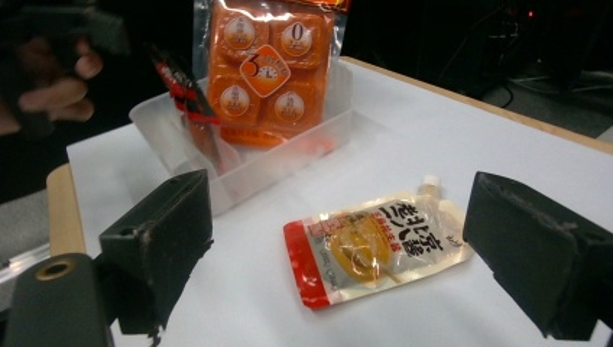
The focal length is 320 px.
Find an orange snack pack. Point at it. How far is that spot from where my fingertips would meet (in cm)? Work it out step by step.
Where the fingertips would meet: at (330, 191), depth ≈ 11.2 cm
Orange snack pack: at (271, 39), depth ≈ 37.1 cm
Ahead = object depth − fingertip depth = 37.1 − 11.2 = 25.9 cm
Right of the fingertips ≈ -5.0 cm
Down from the fingertips ≈ -16.4 cm
Straight-line distance = √(ahead² + right² + down²) = √(25.9² + (-5.0)² + (-16.4)²) = 31.1 cm
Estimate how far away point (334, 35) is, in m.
0.381
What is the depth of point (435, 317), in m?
0.229
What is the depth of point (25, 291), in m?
0.052
